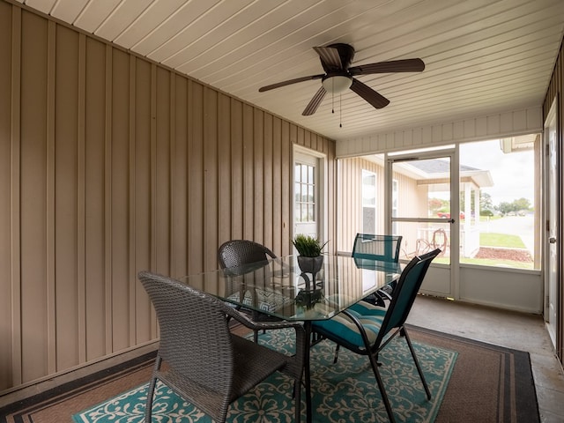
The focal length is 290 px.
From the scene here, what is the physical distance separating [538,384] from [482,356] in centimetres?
40

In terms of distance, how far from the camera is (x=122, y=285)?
2309 millimetres

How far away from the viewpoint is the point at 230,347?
1.12 meters

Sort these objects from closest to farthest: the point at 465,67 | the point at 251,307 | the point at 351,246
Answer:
the point at 251,307, the point at 465,67, the point at 351,246

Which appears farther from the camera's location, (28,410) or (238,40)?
(238,40)

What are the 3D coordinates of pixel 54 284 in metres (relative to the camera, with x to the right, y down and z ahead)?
(-1.59, 0.51, 1.98)

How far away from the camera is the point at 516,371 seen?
211cm

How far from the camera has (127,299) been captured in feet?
7.67

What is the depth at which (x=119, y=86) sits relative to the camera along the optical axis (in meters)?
2.31

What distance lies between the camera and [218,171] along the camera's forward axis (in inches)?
120

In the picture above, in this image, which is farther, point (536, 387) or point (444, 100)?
point (444, 100)

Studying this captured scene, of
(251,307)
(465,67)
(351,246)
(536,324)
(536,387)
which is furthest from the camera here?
(351,246)

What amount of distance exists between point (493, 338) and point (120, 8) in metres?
4.03

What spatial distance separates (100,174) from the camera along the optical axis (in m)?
2.20

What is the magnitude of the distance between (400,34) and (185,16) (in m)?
1.51

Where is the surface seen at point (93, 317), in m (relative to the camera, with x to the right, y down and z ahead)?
(-1.42, 0.80, 2.16)

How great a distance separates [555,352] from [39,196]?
4147 mm

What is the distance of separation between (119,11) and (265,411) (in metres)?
2.68

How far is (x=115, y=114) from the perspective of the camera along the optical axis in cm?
229

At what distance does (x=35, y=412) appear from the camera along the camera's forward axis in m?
1.67

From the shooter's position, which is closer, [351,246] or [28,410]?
[28,410]

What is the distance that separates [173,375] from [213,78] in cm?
256

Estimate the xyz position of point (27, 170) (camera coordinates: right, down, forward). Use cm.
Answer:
(-168, -27, 188)
